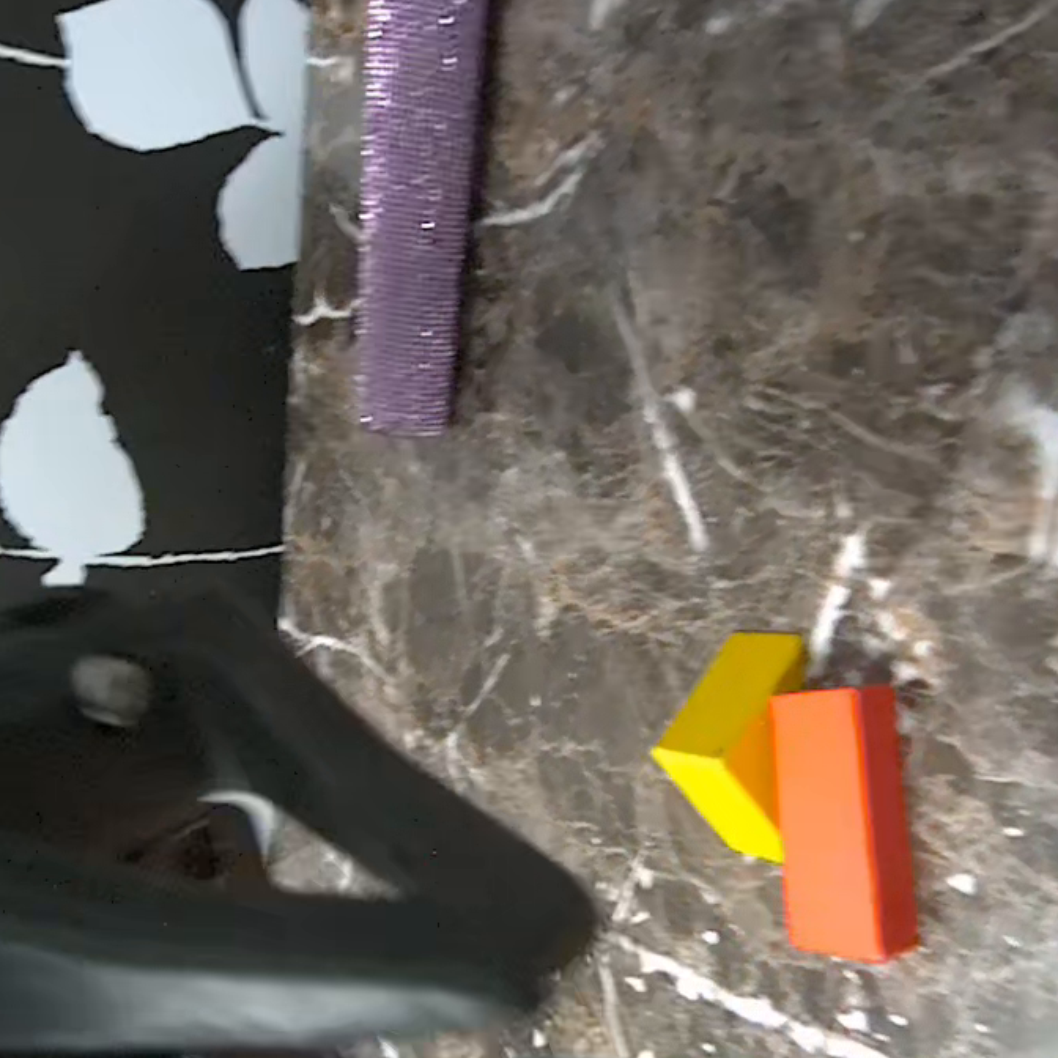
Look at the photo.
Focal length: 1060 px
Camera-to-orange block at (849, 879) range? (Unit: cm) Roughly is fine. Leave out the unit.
25
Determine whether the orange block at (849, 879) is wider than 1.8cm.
Yes
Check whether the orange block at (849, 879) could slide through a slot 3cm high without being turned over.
Yes
